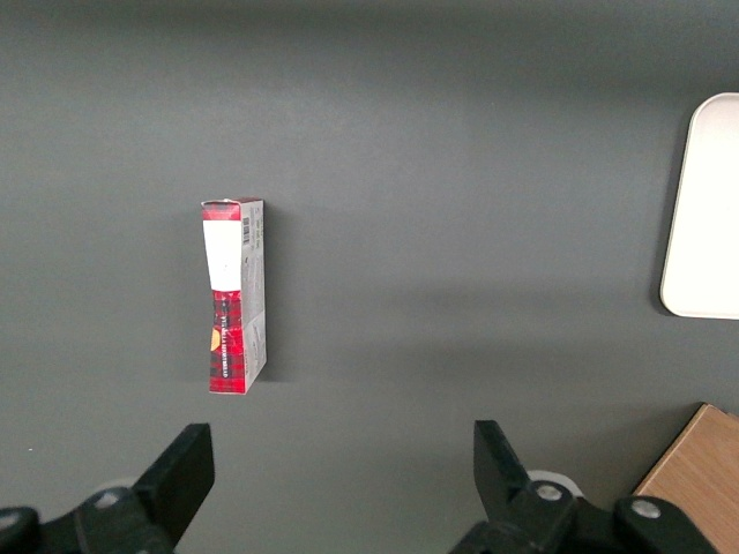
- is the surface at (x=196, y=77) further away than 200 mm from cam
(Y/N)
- Y
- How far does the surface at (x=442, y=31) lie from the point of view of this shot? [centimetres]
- ~47.8 cm
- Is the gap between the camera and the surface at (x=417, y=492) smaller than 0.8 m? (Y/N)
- Y
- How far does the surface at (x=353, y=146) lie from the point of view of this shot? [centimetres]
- ~50.3 cm
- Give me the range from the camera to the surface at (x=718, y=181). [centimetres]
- ~50.9 cm
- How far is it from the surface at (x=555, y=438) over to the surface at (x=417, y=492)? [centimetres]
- ~19.5 cm
